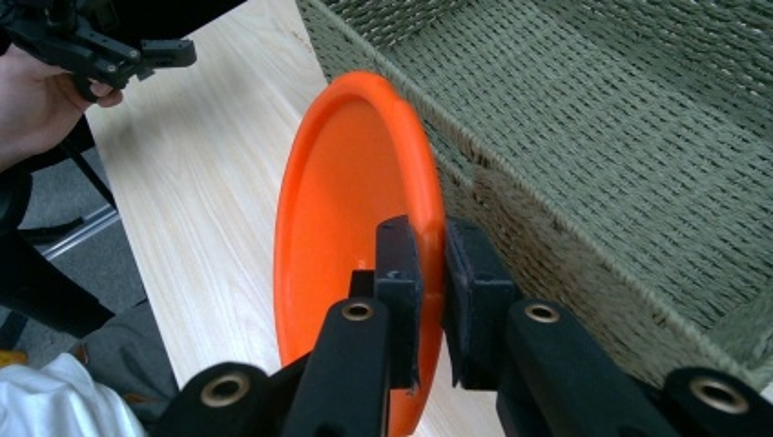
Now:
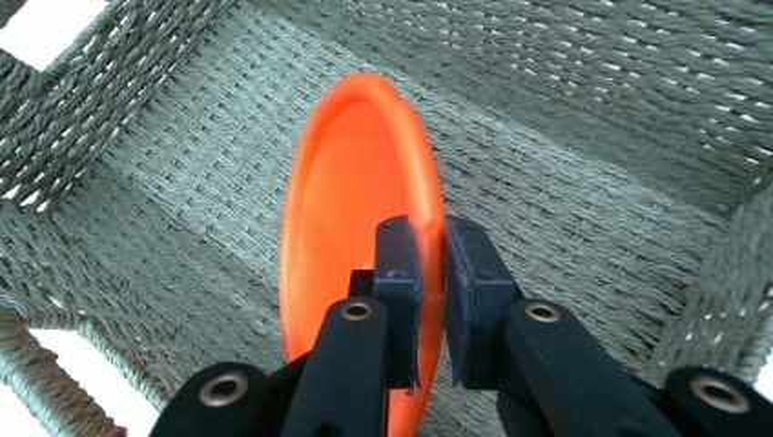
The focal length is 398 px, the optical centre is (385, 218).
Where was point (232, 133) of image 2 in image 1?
[477, 63]
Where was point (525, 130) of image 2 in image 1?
[711, 110]
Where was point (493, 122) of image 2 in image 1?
[684, 100]
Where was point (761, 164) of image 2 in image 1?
out of view
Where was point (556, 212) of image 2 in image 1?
[724, 166]
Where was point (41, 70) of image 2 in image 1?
out of view
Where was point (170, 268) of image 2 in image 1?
hidden
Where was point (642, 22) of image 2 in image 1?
out of view
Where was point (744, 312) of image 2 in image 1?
out of view
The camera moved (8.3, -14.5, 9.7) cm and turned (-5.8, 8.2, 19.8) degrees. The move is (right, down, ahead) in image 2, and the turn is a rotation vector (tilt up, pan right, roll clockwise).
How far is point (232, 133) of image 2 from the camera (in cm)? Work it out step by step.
In image 1: (477, 63)
Lens distortion: small
Without the rotation = (477, 63) rotated by (5.8, -8.2, -19.8) degrees = (356, 4)
Parallax in y = 4 − 133 = -129 px
Pixels from centre = 4 − 218 = -214 px
Depth = (focal length × move down − pixels from centre × move ahead) ÷ parallax = (398 × (-14.5) − (-214) × 9.7) ÷ (-129) = (-5771 − (-2075.8)) ÷ (-129) = -3695.2 ÷ (-129) = 28.6 cm
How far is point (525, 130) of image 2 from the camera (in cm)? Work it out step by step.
In image 1: (711, 110)
Lens distortion: small
Without the rotation = (711, 110) rotated by (5.8, -8.2, -19.8) degrees = (580, -13)
Parallax in y = -13 − 130 = -143 px
Pixels from centre = -13 − 218 = -231 px
Depth = (focal length × move down − pixels from centre × move ahead) ÷ parallax = (398 × (-14.5) − (-231) × 9.7) ÷ (-143) = (-5771 − (-2240.7)) ÷ (-143) = -3530.3 ÷ (-143) = 24.7 cm
